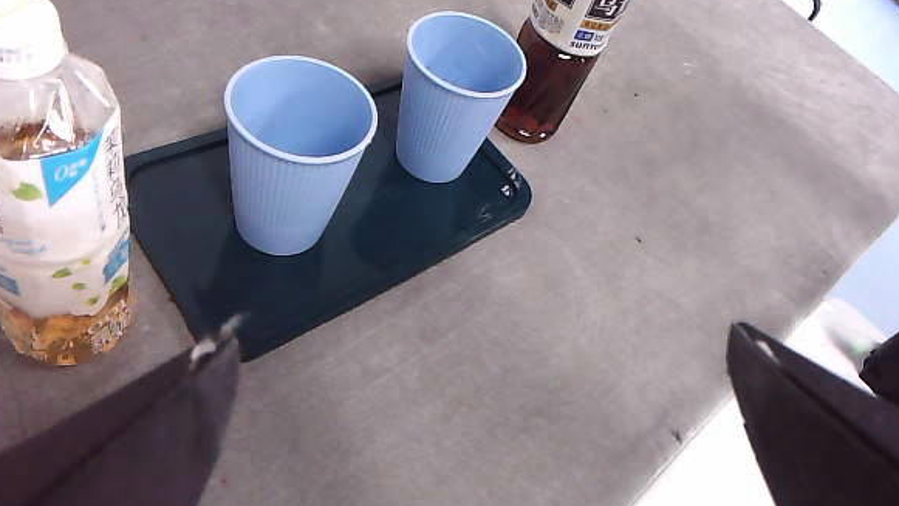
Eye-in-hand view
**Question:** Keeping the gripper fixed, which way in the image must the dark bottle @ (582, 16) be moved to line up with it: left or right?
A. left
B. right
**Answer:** A.

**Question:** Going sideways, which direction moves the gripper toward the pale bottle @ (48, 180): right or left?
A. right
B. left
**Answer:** B.

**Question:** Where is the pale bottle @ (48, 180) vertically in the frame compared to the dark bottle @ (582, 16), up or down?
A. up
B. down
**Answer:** B.

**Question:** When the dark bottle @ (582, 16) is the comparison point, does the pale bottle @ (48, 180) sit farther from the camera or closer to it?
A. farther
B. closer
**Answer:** B.

